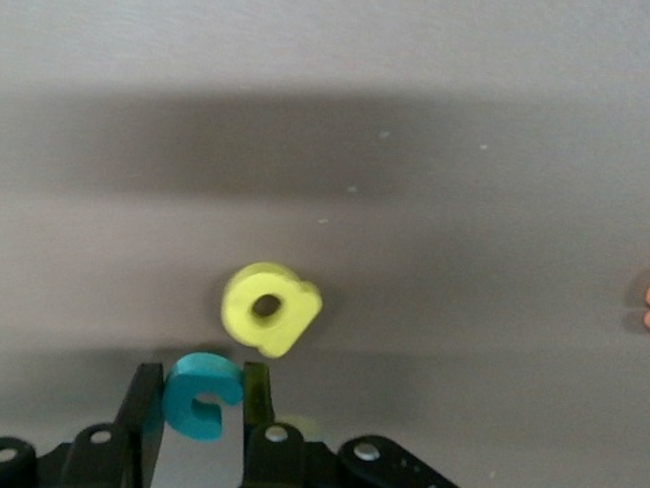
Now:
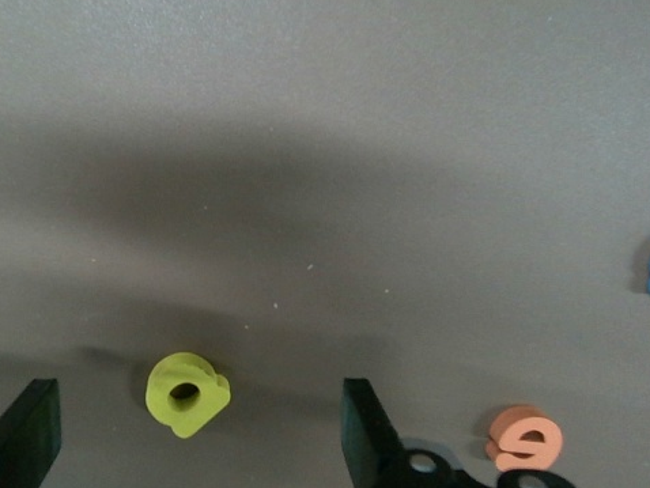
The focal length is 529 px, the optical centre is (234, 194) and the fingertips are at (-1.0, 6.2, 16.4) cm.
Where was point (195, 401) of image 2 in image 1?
[282, 315]
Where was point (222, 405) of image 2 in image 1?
[312, 315]
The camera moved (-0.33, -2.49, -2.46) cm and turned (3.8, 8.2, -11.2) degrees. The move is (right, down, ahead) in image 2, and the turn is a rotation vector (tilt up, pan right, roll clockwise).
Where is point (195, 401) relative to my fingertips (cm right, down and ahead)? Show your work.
Match in image 1: (282, 315)
Lens distortion: small
With the camera's turn undone = (282, 315) rotated by (-3.8, -8.2, 11.2) degrees = (178, 352)
Shift in y = 352 − 401 = -49 px
Pixels from centre = 352 − 194 = 158 px
Depth = (focal length × move down − pixels from centre × move ahead) ÷ shift = (529 × (-2.49) − 158 × (-2.46)) ÷ (-49) = (-1317.21 − (-388.68)) ÷ (-49) = -928.53 ÷ (-49) = 18.9 cm
Right of the camera = (x − centre x) × depth ÷ focal length = (195 − 234) × 18.9 ÷ 529 = -1.4 cm
Down from the camera = (y − centre y) × depth ÷ focal length = (401 − 194) × 18.9 ÷ 529 = 7.4 cm
From the fingertips = (right, down, depth) − fingertips = (-1.4, 7.4, 18.9) − (-1.0, 6.2, 16.4) = (-0.4, 1.2, 2.5) cm
Would closing now pinch that exact spot? no
